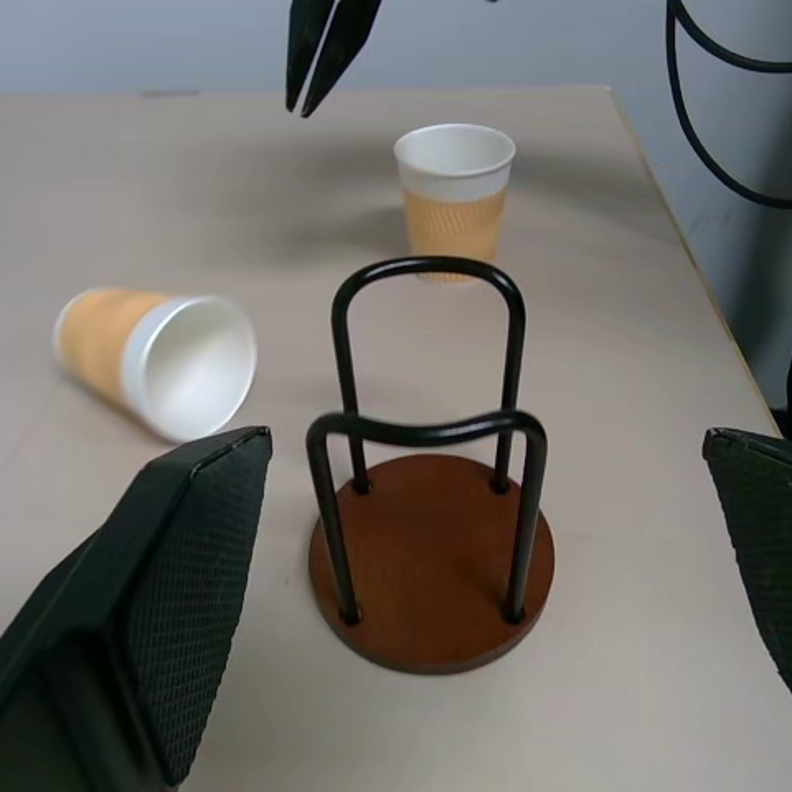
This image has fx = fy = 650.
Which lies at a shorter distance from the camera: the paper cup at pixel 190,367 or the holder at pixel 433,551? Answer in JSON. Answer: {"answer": "holder"}
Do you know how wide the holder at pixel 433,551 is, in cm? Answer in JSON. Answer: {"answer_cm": 6.6}
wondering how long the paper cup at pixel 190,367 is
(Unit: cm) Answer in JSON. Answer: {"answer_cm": 10.5}
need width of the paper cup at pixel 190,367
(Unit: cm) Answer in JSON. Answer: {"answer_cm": 6.5}
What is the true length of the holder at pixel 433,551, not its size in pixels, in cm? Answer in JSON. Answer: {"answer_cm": 14.5}
